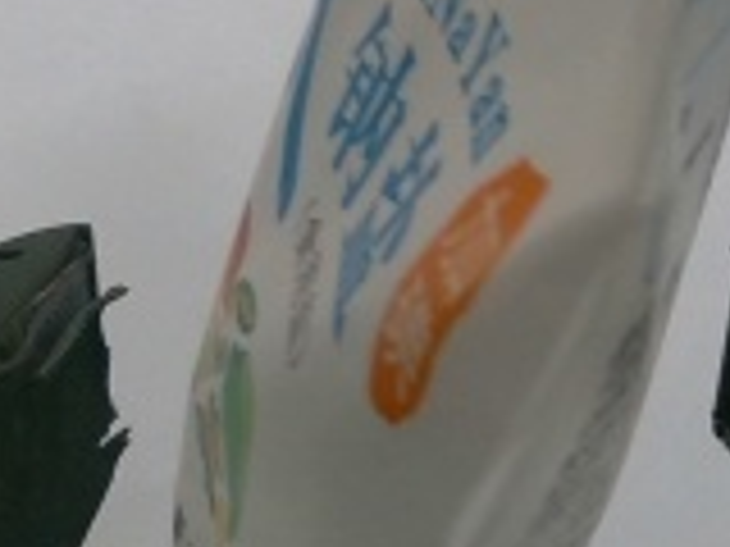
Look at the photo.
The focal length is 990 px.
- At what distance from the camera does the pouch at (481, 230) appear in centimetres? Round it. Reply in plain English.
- It's about 7 cm away.
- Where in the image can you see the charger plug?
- I can't tell, because I don't see any charger plug.
